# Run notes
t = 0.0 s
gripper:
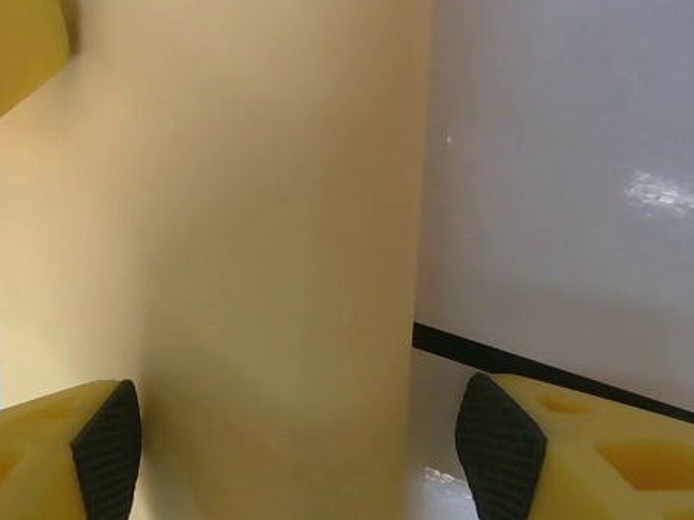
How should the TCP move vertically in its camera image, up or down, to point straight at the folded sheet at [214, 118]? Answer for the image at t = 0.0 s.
up
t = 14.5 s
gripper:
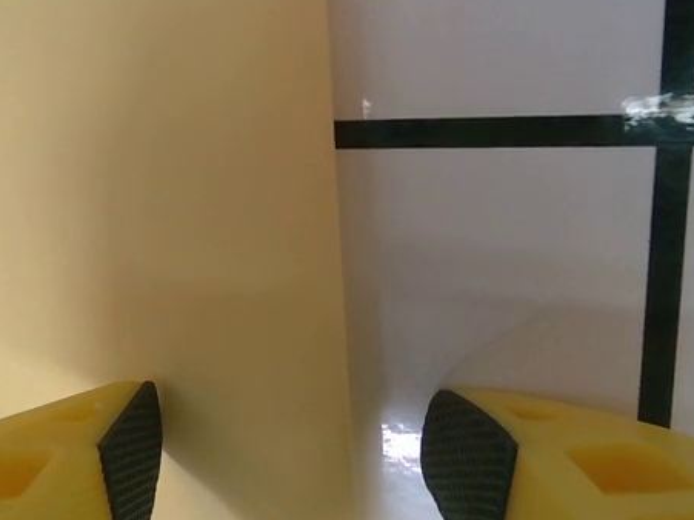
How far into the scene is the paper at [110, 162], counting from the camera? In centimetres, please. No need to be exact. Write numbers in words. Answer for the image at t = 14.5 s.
nine centimetres
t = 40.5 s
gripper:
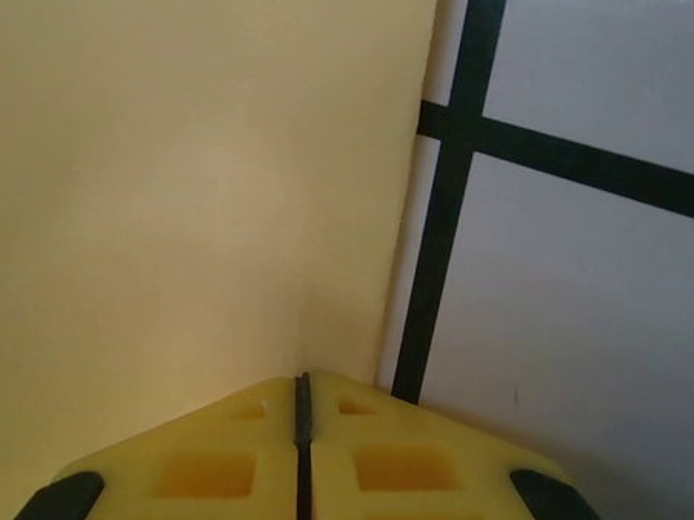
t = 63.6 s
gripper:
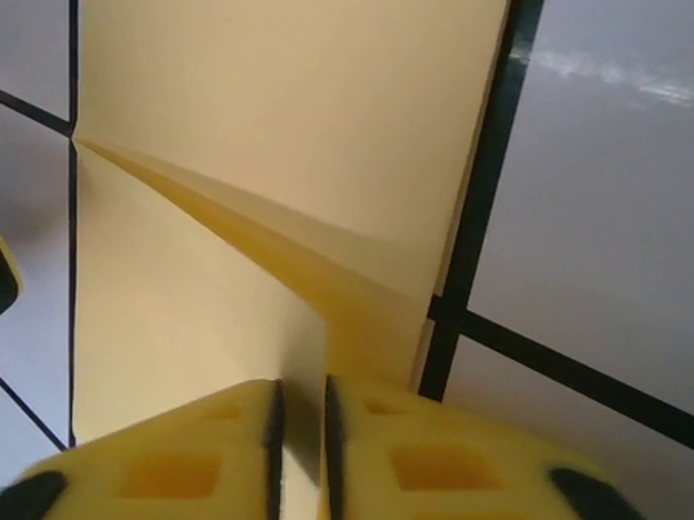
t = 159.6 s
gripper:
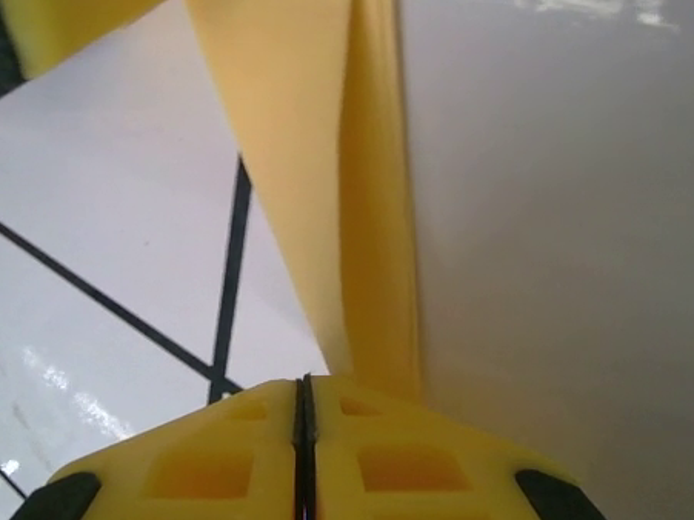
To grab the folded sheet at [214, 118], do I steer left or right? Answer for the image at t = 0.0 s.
left
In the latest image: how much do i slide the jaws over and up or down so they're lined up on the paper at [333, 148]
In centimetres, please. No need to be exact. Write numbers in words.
right: zero centimetres / up: four centimetres
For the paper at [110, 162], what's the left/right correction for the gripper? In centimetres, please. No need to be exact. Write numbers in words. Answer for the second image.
left: three centimetres
